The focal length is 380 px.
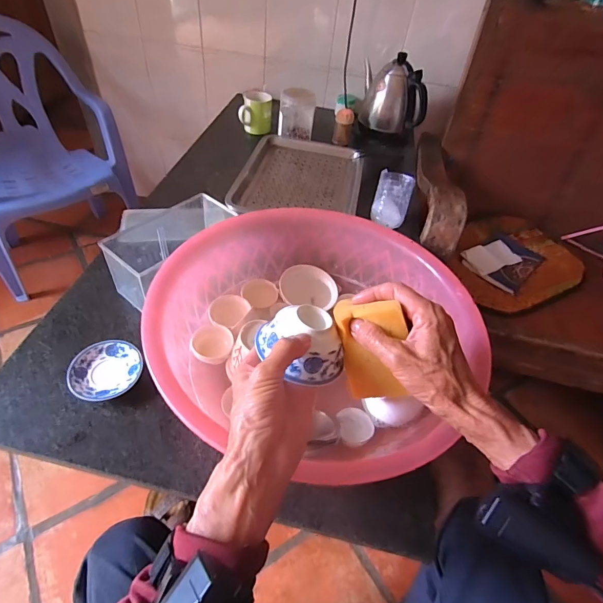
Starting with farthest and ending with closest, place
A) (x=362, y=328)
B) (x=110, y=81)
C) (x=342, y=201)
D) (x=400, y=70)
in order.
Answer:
(x=110, y=81) > (x=400, y=70) > (x=342, y=201) > (x=362, y=328)

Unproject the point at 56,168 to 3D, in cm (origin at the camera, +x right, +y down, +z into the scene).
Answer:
(-84.2, -45.6, 126.6)

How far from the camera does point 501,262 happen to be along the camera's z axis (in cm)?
104.7

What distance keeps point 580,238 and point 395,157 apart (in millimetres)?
630

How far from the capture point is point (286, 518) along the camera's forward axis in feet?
1.377

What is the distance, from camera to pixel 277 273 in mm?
626

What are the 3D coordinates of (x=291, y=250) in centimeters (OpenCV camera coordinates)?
(-1.8, -8.3, 61.6)

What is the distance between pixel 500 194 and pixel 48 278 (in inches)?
60.89

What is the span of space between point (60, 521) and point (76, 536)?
0.185 feet

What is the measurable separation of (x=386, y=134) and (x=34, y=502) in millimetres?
1312

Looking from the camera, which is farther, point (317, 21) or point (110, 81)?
point (110, 81)

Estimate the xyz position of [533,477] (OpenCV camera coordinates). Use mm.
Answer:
(168, 128, 285)

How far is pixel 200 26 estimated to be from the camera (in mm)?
1177

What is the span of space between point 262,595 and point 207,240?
2.345ft

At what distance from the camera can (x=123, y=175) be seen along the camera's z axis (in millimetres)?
1250

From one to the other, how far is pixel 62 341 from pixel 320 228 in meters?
0.421

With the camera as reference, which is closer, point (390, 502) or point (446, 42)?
point (390, 502)

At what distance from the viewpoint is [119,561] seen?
0.441 m

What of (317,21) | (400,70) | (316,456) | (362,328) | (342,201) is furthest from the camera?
(317,21)

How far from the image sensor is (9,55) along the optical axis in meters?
1.144

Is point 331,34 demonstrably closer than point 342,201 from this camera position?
No

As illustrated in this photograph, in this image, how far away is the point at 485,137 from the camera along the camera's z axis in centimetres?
113.0

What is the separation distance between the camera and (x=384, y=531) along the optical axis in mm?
425
